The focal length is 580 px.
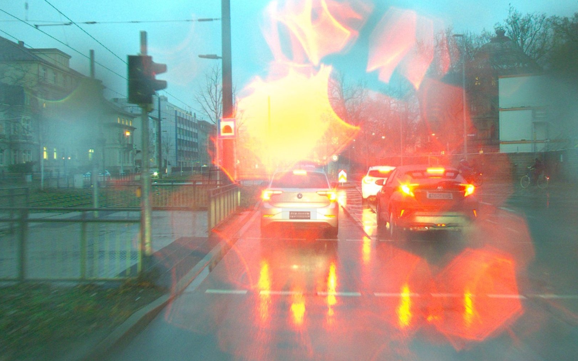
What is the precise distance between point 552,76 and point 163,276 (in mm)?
49296

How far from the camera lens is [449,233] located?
11137 millimetres

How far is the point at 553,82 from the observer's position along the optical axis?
49.0 metres

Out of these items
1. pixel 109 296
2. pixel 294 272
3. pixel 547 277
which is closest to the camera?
pixel 109 296

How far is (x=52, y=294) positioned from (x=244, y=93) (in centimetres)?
1187

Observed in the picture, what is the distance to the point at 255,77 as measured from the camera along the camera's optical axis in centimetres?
1779

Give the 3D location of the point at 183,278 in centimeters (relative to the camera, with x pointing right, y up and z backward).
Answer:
(-140, -123, -777)

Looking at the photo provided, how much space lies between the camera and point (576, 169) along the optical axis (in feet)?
112

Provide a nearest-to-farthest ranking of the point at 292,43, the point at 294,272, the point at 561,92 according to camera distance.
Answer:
1. the point at 294,272
2. the point at 292,43
3. the point at 561,92

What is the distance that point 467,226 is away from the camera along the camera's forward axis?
10972 mm

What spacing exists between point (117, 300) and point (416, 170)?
6.84 metres

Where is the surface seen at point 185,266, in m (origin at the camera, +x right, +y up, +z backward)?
(-1.52, -1.21, -8.60)

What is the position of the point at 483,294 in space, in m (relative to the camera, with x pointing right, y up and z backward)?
(3.74, -2.09, -11.05)

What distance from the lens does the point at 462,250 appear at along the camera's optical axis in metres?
11.0

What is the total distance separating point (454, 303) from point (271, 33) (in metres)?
9.94

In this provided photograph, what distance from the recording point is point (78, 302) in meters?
6.30

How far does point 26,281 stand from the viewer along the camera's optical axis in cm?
711

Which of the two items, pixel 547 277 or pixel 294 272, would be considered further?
pixel 294 272

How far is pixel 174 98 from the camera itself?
57.9 ft

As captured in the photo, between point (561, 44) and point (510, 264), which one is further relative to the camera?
point (561, 44)

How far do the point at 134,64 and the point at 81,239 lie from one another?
3206mm

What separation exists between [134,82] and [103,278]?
334 centimetres

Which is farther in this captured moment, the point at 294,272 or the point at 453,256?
the point at 294,272
